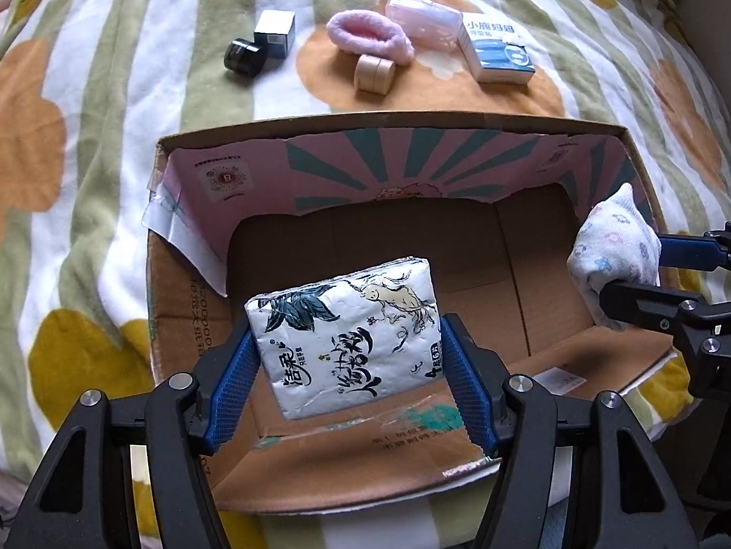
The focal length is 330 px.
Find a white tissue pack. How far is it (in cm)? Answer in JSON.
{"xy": [346, 336], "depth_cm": 10.7}
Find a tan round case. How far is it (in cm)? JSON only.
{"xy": [374, 73], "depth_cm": 25.5}
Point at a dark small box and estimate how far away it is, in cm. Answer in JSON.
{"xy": [274, 32], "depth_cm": 25.6}
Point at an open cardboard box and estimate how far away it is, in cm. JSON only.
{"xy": [395, 129], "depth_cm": 16.8}
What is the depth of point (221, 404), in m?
0.077
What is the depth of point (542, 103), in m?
0.278
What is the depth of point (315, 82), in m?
0.279
